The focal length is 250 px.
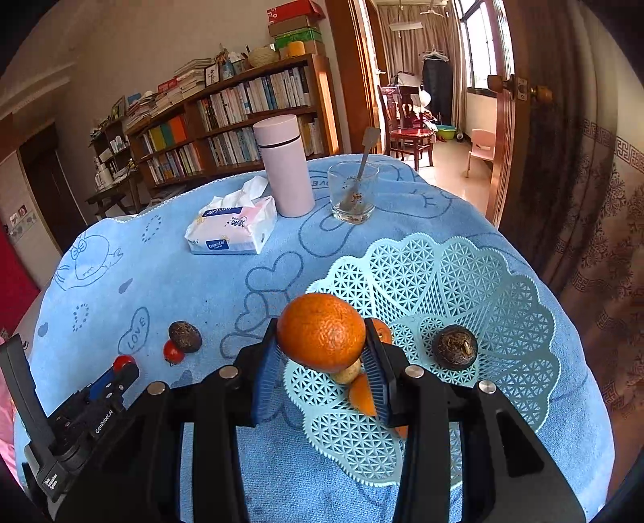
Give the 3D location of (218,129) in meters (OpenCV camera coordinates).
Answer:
(-0.582, -0.775, 1.192)

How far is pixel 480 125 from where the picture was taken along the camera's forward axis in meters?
2.61

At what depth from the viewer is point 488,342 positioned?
0.17m

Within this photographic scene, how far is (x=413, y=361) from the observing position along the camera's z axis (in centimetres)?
19.0

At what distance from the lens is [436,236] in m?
0.29

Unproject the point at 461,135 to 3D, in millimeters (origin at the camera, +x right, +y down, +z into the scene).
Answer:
(2371, -2136, 3235)

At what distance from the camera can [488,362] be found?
16.5cm

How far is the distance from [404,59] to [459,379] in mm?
5177

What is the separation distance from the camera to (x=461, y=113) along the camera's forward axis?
3108 mm

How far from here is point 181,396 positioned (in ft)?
0.22

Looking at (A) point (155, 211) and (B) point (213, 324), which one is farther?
(A) point (155, 211)

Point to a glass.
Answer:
(353, 192)

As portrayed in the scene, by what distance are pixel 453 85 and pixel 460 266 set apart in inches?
179.85

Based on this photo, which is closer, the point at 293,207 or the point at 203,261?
the point at 203,261

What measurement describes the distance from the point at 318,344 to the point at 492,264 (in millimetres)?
186

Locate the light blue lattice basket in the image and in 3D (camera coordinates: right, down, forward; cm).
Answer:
(502,306), at (16.4, 3.8, 17.4)

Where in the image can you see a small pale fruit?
(345, 375)

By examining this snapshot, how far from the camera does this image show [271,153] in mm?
318

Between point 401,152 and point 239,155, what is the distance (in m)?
1.95

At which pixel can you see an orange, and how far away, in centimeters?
(320,332), 9.6 centimeters
